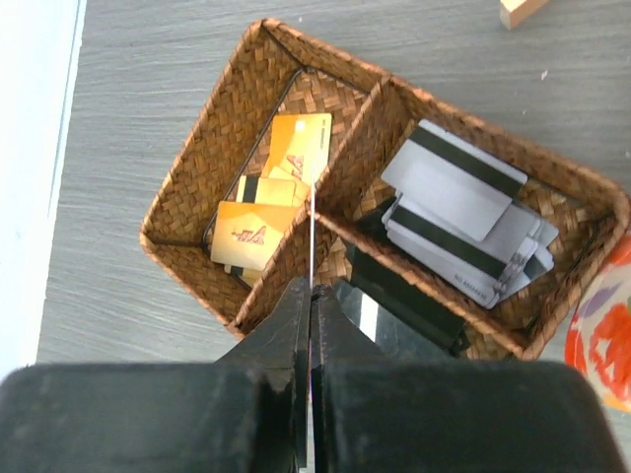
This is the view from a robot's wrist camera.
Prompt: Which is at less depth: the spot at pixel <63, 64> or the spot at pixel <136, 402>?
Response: the spot at pixel <136, 402>

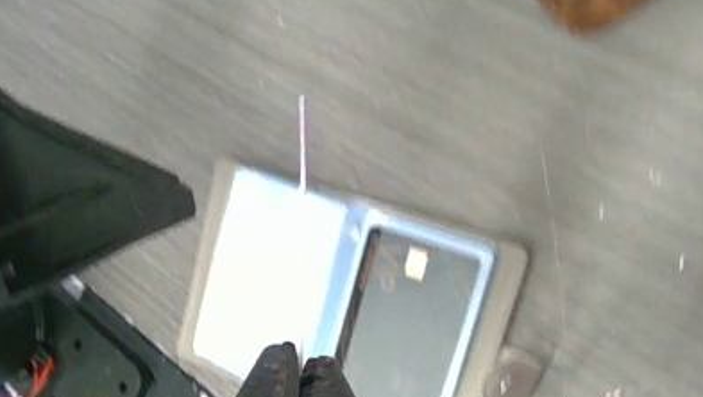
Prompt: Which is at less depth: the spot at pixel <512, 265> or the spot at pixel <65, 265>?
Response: the spot at pixel <65, 265>

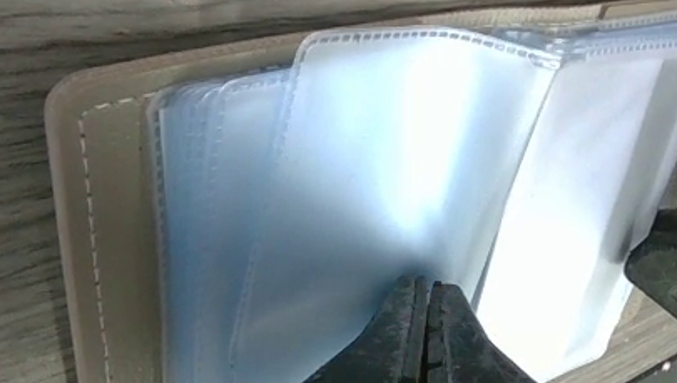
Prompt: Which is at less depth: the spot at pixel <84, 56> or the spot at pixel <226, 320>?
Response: the spot at pixel <84, 56>

